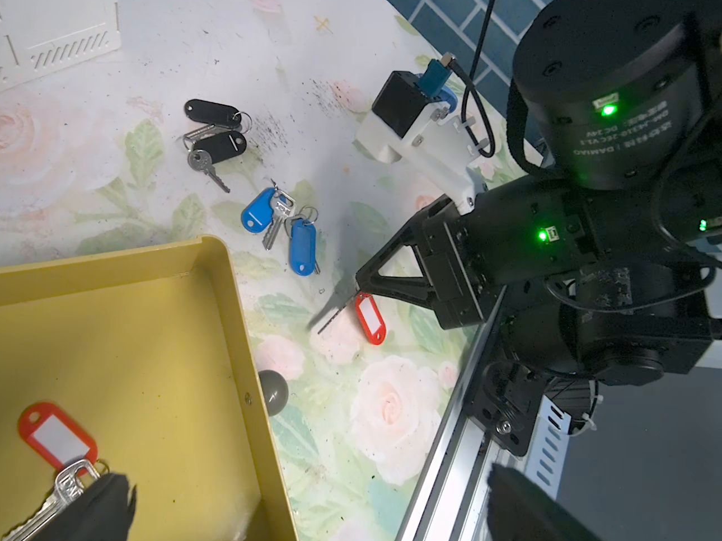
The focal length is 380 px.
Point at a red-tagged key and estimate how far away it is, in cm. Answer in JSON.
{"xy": [48, 431], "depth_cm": 22.2}
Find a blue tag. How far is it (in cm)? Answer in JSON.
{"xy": [303, 230], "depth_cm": 32.6}
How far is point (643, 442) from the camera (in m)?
0.414
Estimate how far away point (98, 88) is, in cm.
29.8
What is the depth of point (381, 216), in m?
0.371
